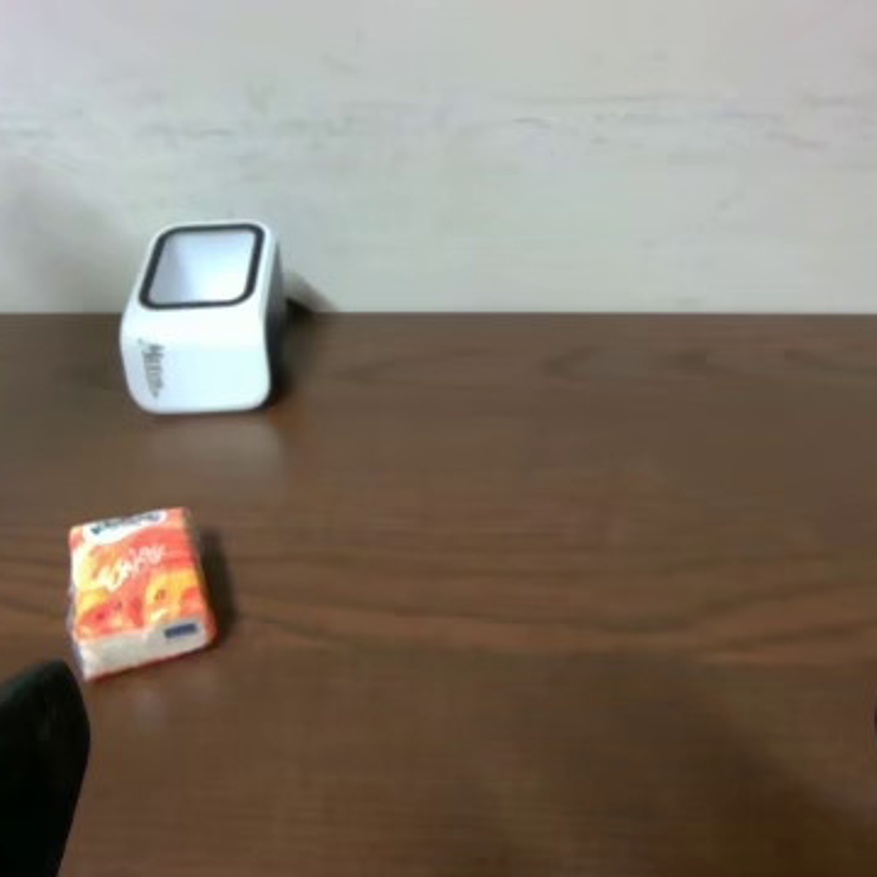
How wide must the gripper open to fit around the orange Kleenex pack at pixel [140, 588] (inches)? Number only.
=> 2.0
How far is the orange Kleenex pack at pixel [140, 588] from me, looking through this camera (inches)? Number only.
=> 12.4
